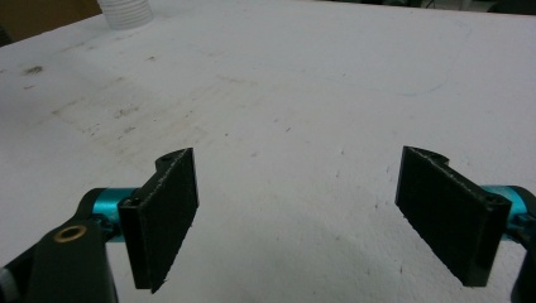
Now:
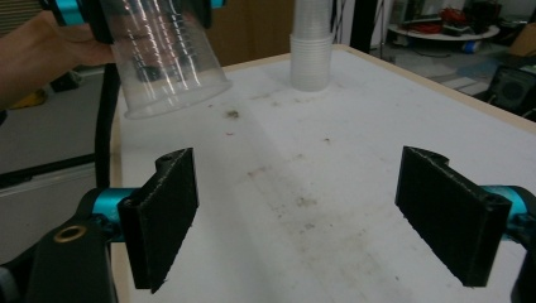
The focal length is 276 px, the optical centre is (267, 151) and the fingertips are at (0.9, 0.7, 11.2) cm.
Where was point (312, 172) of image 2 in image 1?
[134, 87]
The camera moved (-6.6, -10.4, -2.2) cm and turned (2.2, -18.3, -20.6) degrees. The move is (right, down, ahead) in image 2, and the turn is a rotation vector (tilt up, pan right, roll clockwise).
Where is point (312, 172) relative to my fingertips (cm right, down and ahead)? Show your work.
Same point in image 1: (134, 87)
Lens distortion: small
Corrected for the turn = (134, 87) rotated by (-2.2, 18.3, 20.6) degrees = (256, 79)
Disparity in y = 79 - 172 = -93 px
Pixels from centre = 79 - 151 = -72 px
Depth = (focal length * move down - pixels from centre * move ahead) / disparity = (276 * (-10.4) - (-72) * (-2.2)) / (-93) = (-2870.4 - 158.4) / (-93) = -3028.8 / (-93) = 32.6 cm
Right of the camera = (x - centre x) * depth / focal length = (312 - 267) * 32.6 / 276 = 5.3 cm
Down from the camera = (y - centre y) * depth / focal length = (172 - 151) * 32.6 / 276 = 2.5 cm
From the fingertips = (right, down, depth) - fingertips = (5.3, 2.5, 32.6) - (0.9, 0.7, 11.2) = (4.4, 1.8, 21.4) cm
Between the fingers? no
